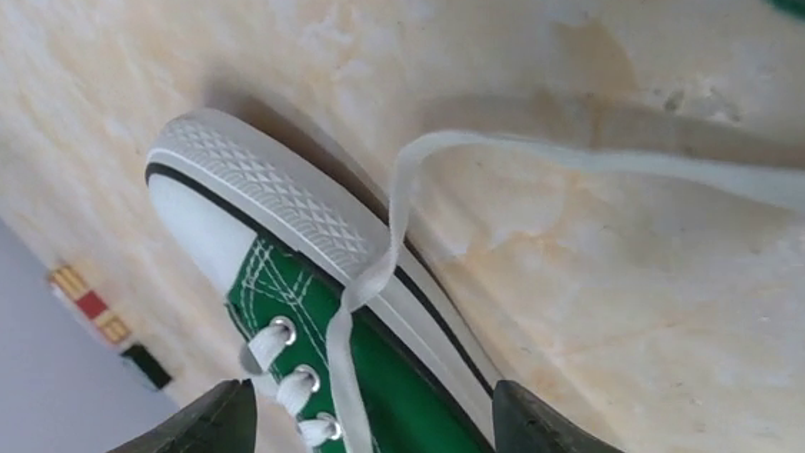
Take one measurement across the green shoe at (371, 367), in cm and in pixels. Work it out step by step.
Physical size ≈ 6.6 cm
Opposite edges: (286, 409), (464, 323)
Size in pixels = √((464 - 286)² + (409 - 323)²) = 198 px
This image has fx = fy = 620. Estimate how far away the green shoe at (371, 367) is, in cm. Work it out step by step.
Depth = focal length · physical size / size in pixels = 620 · 6.6 / 198 = 20.7 cm
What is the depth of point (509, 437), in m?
0.128
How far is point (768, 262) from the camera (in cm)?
12.7
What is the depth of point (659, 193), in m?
0.133
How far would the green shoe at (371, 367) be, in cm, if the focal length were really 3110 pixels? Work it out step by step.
Depth = focal length · physical size / size in pixels = 3110 · 6.6 / 198 = 103.7 cm
